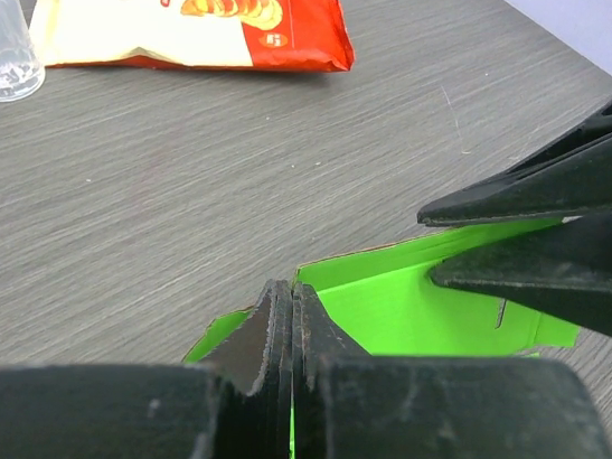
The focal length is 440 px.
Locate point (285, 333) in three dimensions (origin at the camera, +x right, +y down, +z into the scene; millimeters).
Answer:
(-5, 23, 99)

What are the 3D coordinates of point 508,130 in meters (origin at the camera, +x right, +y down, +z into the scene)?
(0.199, -0.097, 0.433)

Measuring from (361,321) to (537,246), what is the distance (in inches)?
2.90

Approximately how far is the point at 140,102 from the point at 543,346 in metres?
0.36

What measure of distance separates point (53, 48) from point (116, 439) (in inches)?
17.02

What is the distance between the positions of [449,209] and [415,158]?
0.757 ft

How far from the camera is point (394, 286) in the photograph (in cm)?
17.5

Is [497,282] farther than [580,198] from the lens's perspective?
Yes

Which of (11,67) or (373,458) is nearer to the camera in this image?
(373,458)

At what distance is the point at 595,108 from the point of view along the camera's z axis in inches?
19.05

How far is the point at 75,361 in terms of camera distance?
24.2 centimetres

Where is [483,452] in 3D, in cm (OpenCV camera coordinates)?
(1.2, 1.5, 3.0)

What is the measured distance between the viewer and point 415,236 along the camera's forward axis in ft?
1.10

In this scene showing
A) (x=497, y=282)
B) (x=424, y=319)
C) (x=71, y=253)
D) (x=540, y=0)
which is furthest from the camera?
(x=540, y=0)

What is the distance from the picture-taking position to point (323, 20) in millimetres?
414

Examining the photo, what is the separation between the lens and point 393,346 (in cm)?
18.9

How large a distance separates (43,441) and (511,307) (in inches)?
8.50

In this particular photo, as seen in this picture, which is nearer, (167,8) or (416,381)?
(416,381)

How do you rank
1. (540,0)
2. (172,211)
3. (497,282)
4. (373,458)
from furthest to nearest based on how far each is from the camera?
(540,0) > (172,211) > (497,282) > (373,458)

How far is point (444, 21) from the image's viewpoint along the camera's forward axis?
0.54 metres

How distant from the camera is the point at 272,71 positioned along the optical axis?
398 millimetres

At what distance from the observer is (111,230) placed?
0.29 m

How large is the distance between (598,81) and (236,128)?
1.436 feet
